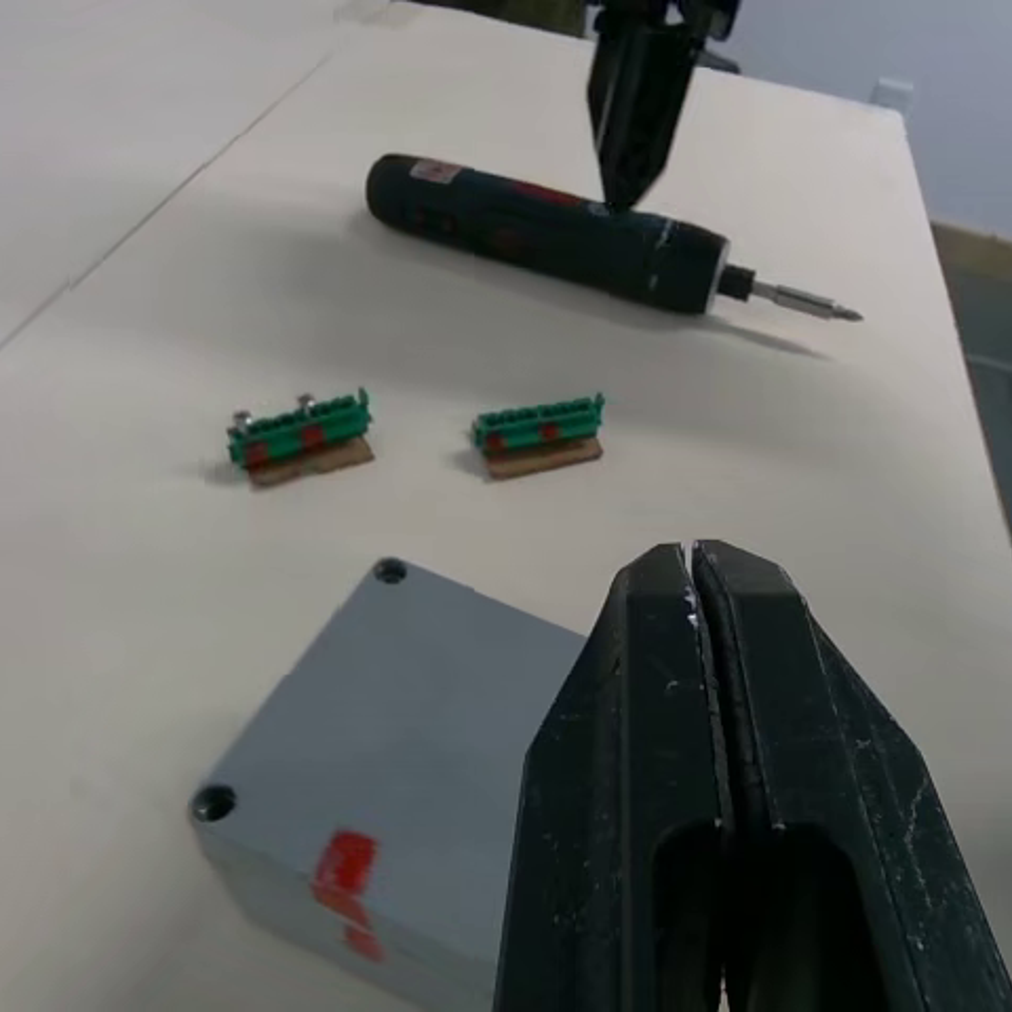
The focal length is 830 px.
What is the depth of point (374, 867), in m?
0.149
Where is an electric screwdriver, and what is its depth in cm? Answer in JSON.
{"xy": [658, 262], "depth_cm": 36.6}
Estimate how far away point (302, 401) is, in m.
0.301
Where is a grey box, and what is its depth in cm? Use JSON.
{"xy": [353, 821], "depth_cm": 15.3}
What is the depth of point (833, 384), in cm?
36.9
